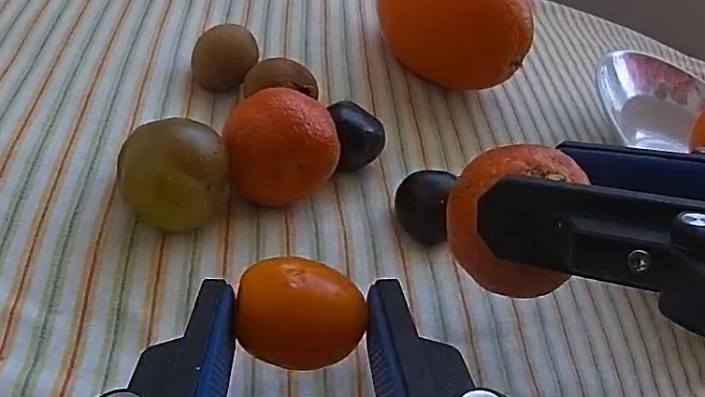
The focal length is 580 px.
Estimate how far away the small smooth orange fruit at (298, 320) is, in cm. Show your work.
True size ~ 2.2 cm
Opposite edges: (289, 369), (311, 260)
Apparent size = sqrt((311 - 289)**2 + (369 - 260)**2) = 111 px
Distance = focal length * true size / apparent size = 580 * 2.2 / 111 = 11.5 cm
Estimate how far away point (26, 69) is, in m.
0.197
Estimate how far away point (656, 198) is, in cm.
8.9
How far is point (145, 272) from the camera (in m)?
0.151
